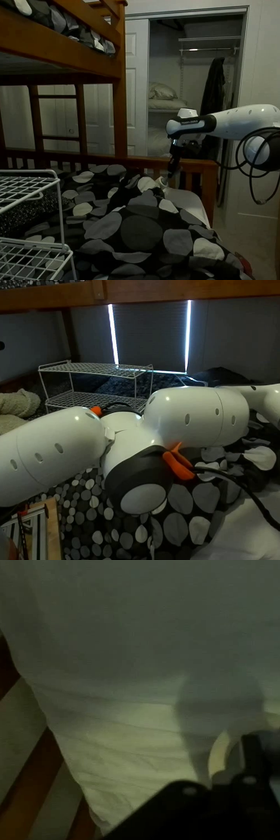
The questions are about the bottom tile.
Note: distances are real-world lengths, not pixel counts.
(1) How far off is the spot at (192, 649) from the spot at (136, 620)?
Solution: ~4.3 centimeters
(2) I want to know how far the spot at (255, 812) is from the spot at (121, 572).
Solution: ~20.6 centimeters
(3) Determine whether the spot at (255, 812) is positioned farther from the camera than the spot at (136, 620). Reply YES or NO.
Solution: NO
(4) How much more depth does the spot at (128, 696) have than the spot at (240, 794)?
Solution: ~19.3 centimeters
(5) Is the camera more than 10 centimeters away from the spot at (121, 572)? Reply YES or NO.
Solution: YES
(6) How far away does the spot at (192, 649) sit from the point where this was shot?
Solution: ~28.3 centimeters
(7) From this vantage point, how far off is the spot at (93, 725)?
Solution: ~33.0 centimeters
